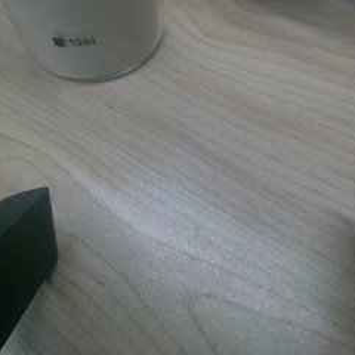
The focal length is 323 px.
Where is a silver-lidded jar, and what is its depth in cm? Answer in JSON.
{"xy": [91, 37], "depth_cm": 11.5}
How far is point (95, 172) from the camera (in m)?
0.114
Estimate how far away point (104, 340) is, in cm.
9.0
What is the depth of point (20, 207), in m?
0.072
